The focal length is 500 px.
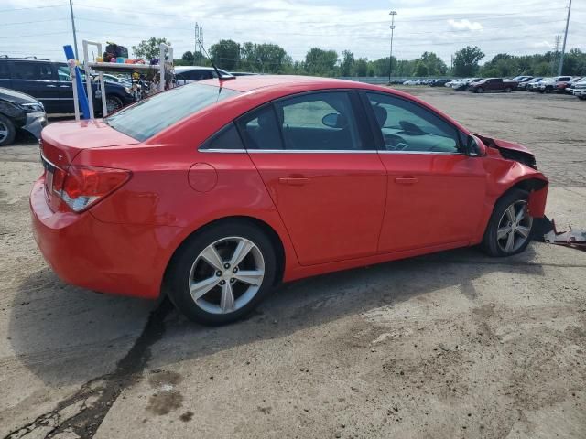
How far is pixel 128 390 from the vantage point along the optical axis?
265cm

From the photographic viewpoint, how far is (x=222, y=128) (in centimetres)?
317

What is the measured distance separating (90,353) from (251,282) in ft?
3.49

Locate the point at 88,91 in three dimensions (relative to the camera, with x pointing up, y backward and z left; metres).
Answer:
(2.23, -8.72, 3.55)

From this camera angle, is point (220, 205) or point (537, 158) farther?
point (537, 158)

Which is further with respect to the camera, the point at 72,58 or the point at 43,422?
the point at 72,58

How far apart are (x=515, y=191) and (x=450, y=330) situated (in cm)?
187

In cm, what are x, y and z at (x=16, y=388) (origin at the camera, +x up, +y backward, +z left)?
(-89, -263, 145)

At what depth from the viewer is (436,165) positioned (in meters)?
4.01

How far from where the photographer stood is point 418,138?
4.07m

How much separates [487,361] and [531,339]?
484 millimetres

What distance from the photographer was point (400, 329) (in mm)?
3404

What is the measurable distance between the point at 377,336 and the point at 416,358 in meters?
0.31

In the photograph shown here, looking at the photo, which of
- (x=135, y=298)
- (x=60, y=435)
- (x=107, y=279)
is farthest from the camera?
(x=135, y=298)

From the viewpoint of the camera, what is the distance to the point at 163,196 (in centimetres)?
289

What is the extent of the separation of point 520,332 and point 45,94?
1399 centimetres

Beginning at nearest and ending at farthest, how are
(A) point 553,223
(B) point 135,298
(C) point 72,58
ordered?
(B) point 135,298 < (A) point 553,223 < (C) point 72,58

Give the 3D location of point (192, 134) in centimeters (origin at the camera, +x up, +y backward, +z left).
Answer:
(52, -308, 61)

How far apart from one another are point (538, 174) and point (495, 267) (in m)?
1.03

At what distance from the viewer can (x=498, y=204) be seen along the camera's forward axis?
459 cm

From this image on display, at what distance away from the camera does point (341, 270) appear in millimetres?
3965

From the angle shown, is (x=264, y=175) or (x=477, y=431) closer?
(x=477, y=431)

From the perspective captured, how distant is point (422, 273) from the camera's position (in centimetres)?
436
